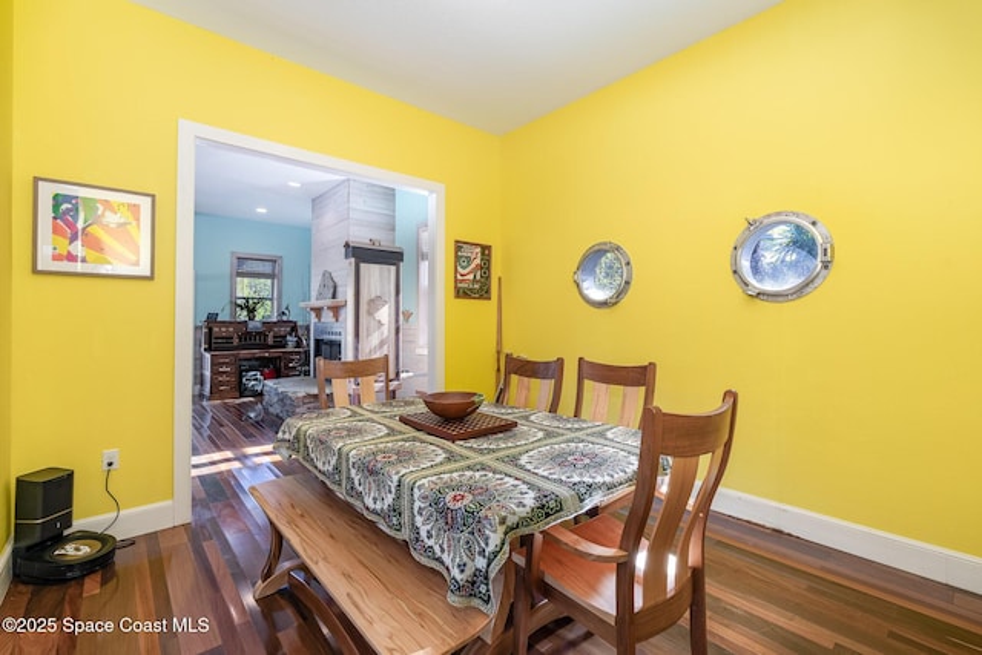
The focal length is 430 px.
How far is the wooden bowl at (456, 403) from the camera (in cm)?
171.8
